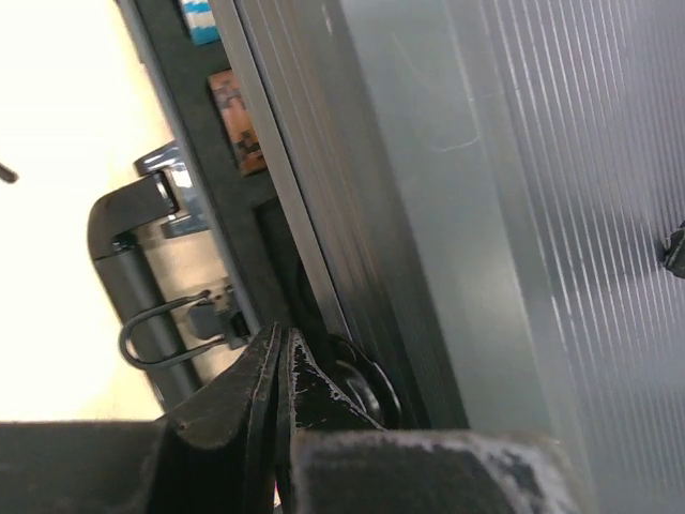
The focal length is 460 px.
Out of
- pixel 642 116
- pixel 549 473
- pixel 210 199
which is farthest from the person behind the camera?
pixel 210 199

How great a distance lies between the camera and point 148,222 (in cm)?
20.7

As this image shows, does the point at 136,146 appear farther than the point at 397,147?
Yes

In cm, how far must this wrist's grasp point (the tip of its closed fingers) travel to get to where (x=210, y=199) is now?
7.3

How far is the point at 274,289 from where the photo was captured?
0.197 metres

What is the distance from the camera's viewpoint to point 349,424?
0.077 metres

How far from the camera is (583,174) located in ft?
0.367

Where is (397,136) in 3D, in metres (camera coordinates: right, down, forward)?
(0.010, -0.022, 0.084)

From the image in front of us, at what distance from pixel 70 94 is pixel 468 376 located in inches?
8.29

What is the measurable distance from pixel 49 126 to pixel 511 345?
0.702 feet

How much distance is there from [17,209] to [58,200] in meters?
0.018

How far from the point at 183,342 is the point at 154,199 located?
0.073 metres

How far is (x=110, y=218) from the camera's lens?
0.208 metres

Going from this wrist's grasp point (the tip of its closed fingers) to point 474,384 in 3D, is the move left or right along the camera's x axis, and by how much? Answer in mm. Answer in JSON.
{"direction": "right", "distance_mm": 45}

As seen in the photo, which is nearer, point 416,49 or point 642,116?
point 416,49

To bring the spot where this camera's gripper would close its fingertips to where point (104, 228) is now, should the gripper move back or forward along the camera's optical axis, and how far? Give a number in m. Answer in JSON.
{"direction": "forward", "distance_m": 0.062}

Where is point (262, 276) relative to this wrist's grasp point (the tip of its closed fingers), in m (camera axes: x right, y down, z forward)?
(-0.015, -0.017, 0.049)

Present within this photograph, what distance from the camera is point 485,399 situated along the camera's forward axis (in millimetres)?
94

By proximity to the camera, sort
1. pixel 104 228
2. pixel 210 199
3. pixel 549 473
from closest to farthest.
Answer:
1. pixel 549 473
2. pixel 210 199
3. pixel 104 228

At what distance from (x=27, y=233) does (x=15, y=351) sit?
58mm

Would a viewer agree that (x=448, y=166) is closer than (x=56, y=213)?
Yes

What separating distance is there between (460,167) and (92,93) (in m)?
0.191

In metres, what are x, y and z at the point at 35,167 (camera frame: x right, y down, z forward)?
(-0.142, -0.041, 0.202)

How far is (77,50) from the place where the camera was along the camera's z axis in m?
0.201

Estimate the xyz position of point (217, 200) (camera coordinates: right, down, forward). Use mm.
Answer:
(-52, -23, 189)

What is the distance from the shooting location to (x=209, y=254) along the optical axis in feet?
0.758

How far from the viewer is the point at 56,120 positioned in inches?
7.96
